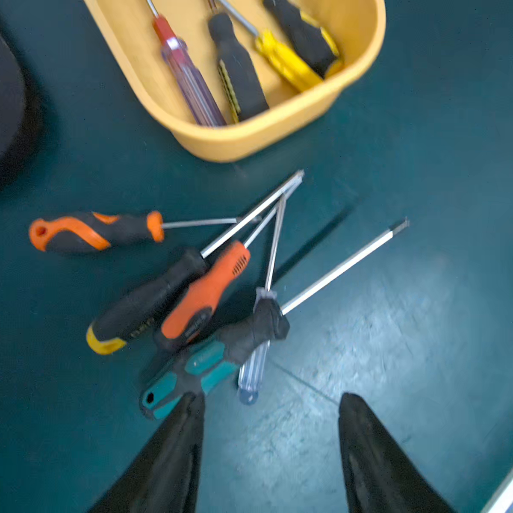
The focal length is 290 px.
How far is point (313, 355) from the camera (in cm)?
21.6
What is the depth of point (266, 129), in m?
0.173
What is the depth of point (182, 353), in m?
0.184
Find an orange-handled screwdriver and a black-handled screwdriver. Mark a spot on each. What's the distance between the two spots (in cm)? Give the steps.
Orange-handled screwdriver: at (81, 232), depth ≈ 18.5 cm
Black-handled screwdriver: at (238, 73), depth ≈ 20.4 cm
Offset across the image ≈ 14.6 cm
Depth offset = 20.4 − 18.5 = 1.9 cm
Distance = √(offset across the image² + depth offset²) = √(14.6² + 1.9²) = 14.7 cm
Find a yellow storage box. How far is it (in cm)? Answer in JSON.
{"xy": [352, 20], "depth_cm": 19.8}
